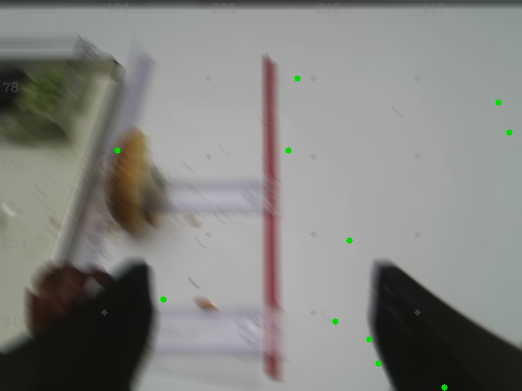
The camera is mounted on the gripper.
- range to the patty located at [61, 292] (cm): 28.7
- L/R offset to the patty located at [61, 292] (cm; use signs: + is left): 14.3
